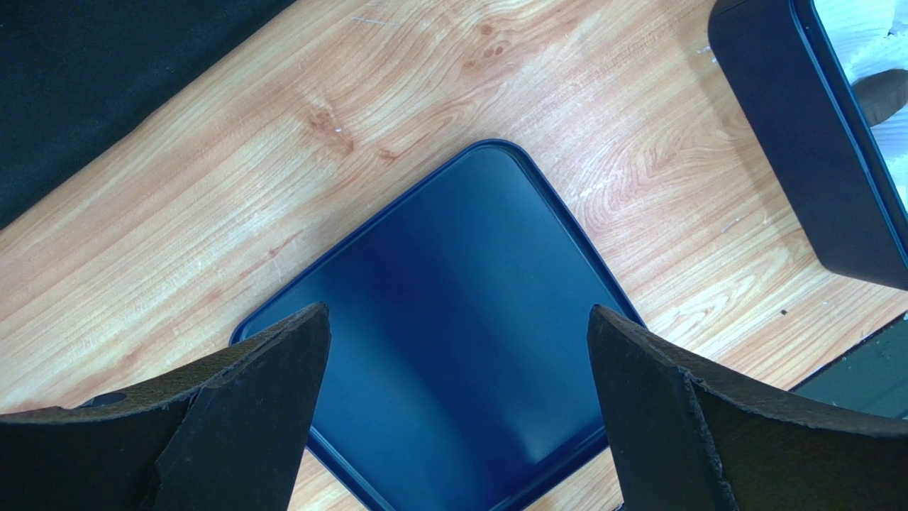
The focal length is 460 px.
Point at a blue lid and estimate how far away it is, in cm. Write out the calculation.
Pixel: (462, 284)
Edges: (318, 457), (597, 253)
Size in pixels = sqrt((597 - 318)^2 + (457 - 253)^2) = 346 px
True size ≈ 19.2 cm
Distance = focal length * true size / size in pixels = 460 * 19.2 / 346 = 25.5 cm
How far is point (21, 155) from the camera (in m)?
0.201
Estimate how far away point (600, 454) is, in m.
0.275
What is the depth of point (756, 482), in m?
0.065
